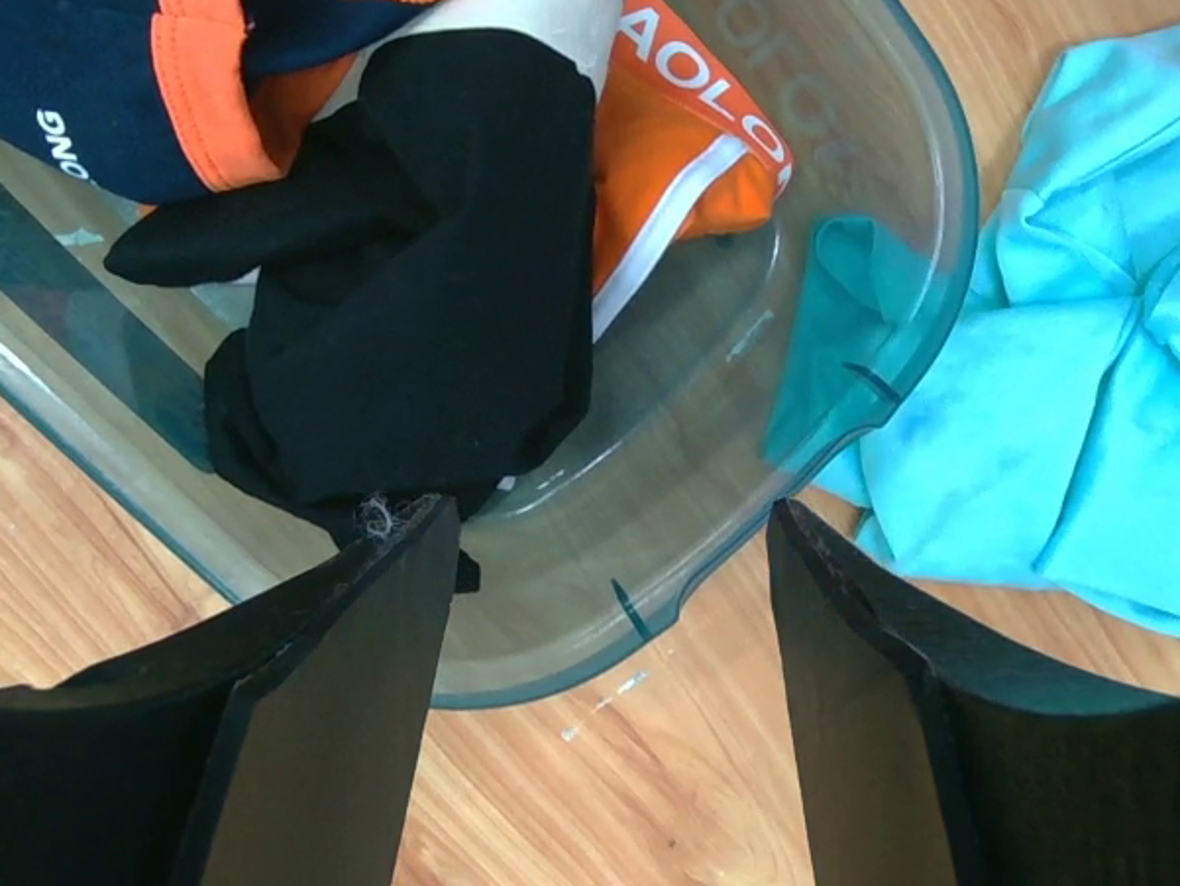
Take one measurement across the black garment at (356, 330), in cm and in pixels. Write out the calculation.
Actual size ≈ 13.3 cm
Edge pixels: (210, 436), (589, 162)
Apparent size = √((589 − 210)² + (436 − 162)²) = 468 px
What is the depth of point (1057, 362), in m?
0.313
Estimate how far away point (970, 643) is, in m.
0.084
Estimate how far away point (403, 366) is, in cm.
21.3
